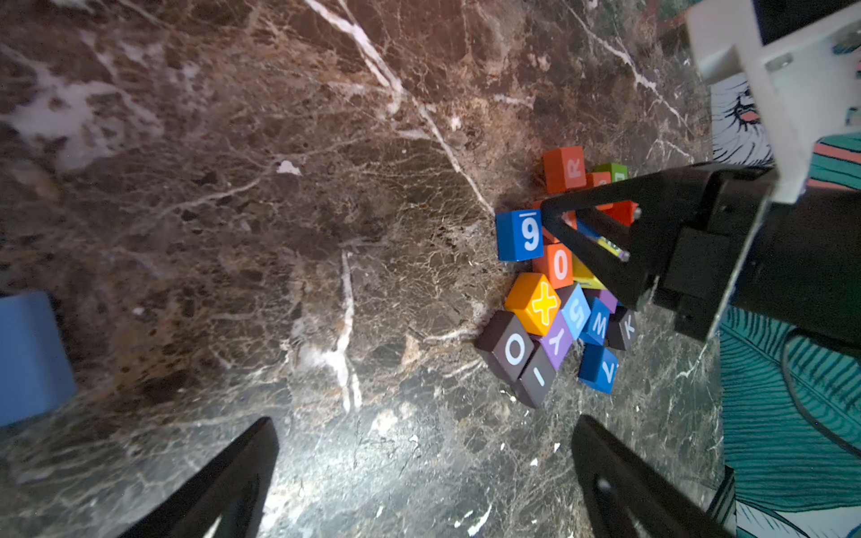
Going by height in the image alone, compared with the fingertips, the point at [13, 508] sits lower.
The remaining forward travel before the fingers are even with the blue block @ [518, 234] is 11 cm.
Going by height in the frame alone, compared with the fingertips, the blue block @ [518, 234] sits higher.
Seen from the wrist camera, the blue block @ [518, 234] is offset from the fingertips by 6 cm right.
